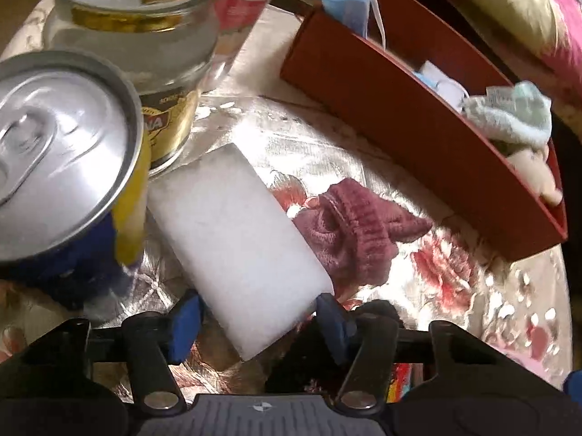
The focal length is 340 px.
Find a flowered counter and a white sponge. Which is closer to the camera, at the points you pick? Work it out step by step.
Flowered counter: at (464, 280), depth ≈ 23.0 cm
White sponge: at (238, 235), depth ≈ 15.1 cm
Comparison: 15.1 < 23.0
Closer to the camera: white sponge
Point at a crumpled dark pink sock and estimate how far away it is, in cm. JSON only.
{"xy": [352, 230], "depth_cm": 16.4}
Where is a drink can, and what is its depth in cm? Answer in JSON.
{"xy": [34, 158], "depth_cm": 5.3}
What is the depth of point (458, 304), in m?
0.219
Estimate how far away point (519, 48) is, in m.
0.337
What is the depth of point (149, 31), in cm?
9.1
